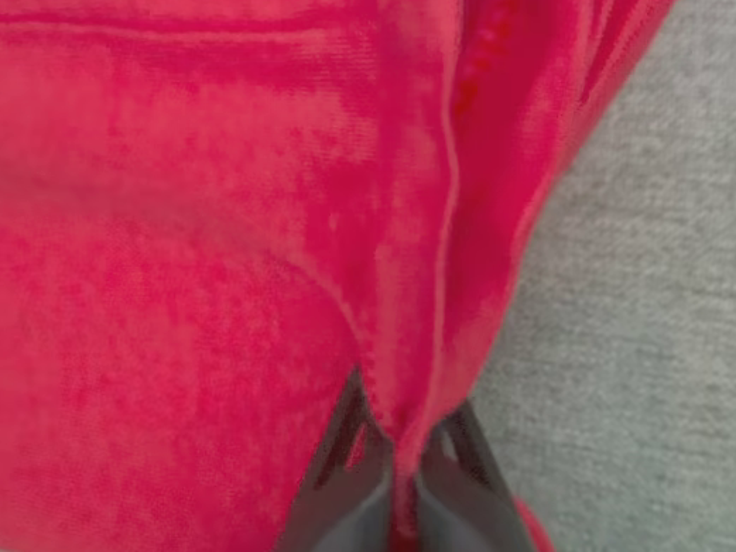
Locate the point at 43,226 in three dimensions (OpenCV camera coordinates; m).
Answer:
(-0.051, -0.008, 0.110)

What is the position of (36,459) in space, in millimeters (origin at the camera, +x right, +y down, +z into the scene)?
(-56, 31, 115)

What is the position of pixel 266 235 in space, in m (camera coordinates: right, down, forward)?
(-0.014, -0.006, 0.098)

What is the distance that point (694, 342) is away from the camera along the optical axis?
0.088 metres

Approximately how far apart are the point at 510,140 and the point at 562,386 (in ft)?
0.109

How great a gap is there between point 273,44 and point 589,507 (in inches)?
2.99

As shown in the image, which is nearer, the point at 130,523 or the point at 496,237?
the point at 496,237

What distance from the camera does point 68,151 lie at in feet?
0.339

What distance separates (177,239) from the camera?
104mm

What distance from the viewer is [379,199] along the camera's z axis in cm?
9.3

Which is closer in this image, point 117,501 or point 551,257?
point 551,257

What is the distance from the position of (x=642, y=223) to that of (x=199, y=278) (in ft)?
0.204

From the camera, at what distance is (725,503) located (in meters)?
0.088

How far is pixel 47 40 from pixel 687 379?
102 millimetres

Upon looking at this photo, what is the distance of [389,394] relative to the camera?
0.092 metres

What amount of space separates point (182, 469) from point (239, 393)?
0.017 meters

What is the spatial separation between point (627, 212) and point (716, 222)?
1.1cm

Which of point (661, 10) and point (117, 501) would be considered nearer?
point (661, 10)

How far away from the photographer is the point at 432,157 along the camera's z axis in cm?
8.9

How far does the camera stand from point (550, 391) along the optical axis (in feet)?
0.304

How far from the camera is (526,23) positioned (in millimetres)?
87
